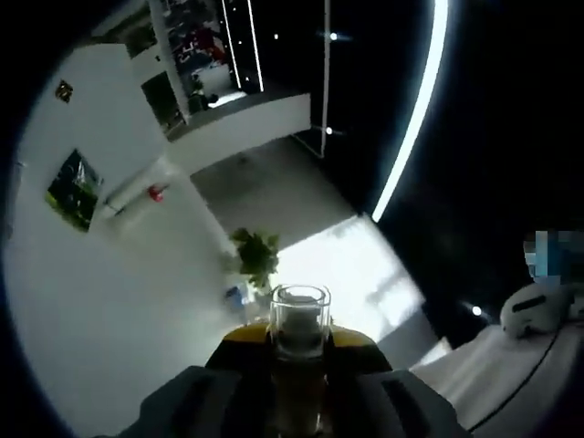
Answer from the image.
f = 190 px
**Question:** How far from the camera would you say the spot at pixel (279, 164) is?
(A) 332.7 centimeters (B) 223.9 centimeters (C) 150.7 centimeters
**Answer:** (A) 332.7 centimeters

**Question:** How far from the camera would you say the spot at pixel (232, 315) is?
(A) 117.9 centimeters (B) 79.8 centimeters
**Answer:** (B) 79.8 centimeters

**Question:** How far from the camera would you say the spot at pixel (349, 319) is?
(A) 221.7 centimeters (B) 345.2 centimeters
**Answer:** (A) 221.7 centimeters

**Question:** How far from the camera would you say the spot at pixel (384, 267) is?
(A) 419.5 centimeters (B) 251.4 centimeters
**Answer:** (B) 251.4 centimeters

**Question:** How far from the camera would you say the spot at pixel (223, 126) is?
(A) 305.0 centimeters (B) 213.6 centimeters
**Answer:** (B) 213.6 centimeters

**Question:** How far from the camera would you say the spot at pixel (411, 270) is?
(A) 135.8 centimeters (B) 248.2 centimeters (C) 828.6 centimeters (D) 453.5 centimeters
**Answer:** (B) 248.2 centimeters

